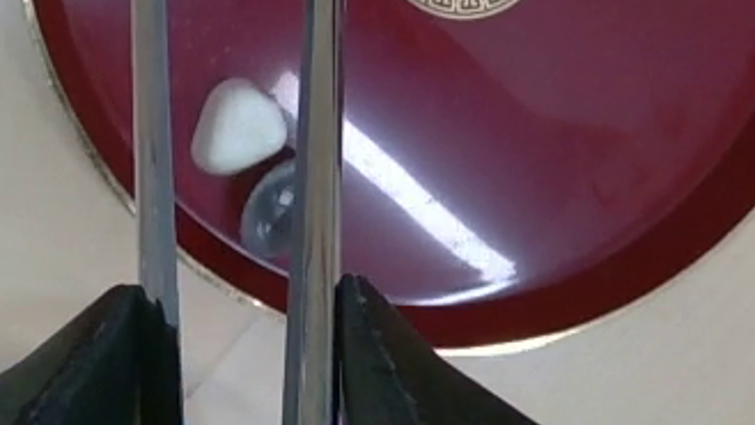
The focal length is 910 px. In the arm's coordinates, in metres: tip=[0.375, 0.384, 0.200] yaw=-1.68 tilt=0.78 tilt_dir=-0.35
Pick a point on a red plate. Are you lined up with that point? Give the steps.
Red plate: pixel (597, 49)
Spot straight below the gripper: (147, 184)
Offset right in the image ≈ 0.164 m
Offset up in the image ≈ 0.044 m
Image right, in the arm's axes = (cos(yaw), sin(yaw)) = (cos(-1.68), sin(-1.68)) = (-0.109, -0.994)
Image up, in the arm's axes = (-sin(yaw), cos(yaw)) = (0.994, -0.109)
Move = offset right * image right + offset up * image up = 0.164 * (-0.109, -0.994) + 0.044 * (0.994, -0.109) = (0.026, -0.168) m
New position = tip + move = (0.375, 0.384) + (0.026, -0.168) = (0.401, 0.216) m
Length of the move = sqrt(0.026^2 + (-0.168)^2) = 0.170 m
Lined up (within 0.02 m)? 0.170 >= 0.02, so no
